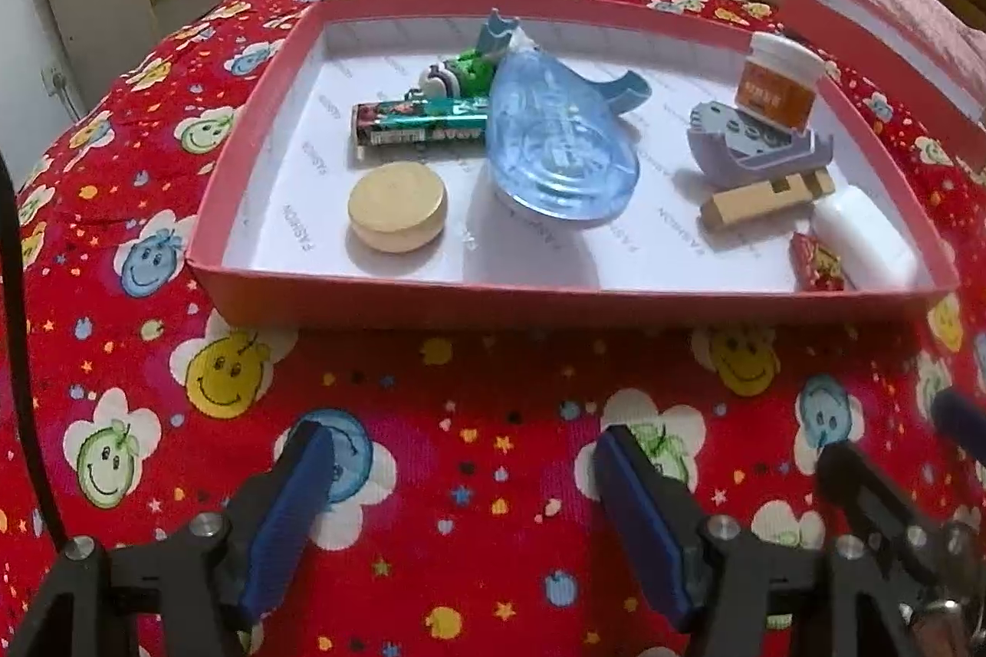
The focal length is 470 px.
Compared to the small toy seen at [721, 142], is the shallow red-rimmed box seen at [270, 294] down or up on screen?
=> down
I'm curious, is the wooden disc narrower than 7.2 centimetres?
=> Yes.
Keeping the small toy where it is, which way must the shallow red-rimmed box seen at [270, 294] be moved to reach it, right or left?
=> right
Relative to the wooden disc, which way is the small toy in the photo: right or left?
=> right
